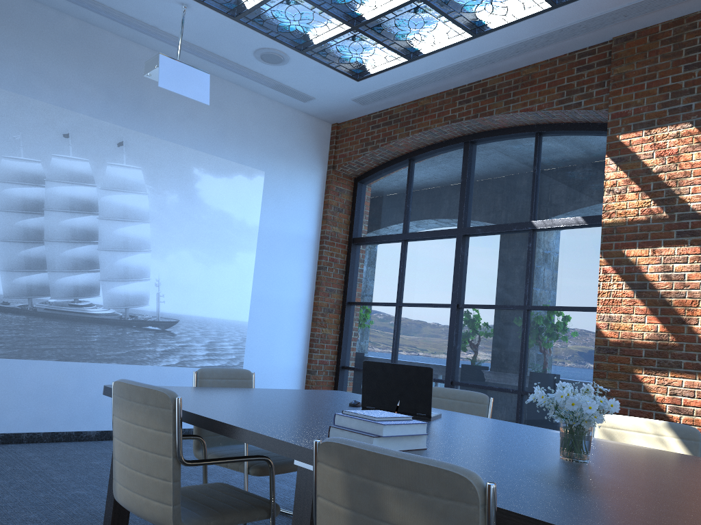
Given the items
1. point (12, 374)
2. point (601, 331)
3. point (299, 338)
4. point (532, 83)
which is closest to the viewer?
point (601, 331)

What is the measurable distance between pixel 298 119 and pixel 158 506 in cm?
594

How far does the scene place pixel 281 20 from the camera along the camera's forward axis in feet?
18.0

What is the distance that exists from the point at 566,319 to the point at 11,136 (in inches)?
209

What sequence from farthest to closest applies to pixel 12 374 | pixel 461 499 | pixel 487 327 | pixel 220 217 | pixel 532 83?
pixel 220 217 → pixel 487 327 → pixel 532 83 → pixel 12 374 → pixel 461 499

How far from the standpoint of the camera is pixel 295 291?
7531 millimetres

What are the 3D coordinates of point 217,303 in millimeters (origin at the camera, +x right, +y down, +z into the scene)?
(-1491, 185, 6793)

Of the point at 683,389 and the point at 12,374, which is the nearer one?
the point at 683,389

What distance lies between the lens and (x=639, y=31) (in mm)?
5048

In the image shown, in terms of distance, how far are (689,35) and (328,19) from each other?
9.67 ft

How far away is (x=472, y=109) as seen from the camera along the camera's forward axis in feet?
20.6

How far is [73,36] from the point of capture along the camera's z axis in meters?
5.76

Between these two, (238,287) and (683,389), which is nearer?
(683,389)

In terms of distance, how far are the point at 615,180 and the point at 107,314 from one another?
15.8 ft

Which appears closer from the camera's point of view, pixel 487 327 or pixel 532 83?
pixel 532 83

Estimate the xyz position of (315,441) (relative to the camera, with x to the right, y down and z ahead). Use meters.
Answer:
(-0.10, 0.43, 1.68)

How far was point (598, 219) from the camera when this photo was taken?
218 inches

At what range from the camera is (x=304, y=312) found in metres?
7.63

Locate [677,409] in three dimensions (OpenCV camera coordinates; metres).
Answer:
(2.40, 0.91, 4.45)

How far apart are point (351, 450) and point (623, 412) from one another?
3.87 metres

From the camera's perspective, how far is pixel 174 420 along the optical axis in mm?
2406

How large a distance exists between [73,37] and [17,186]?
1.55 meters

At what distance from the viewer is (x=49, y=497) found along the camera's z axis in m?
3.93
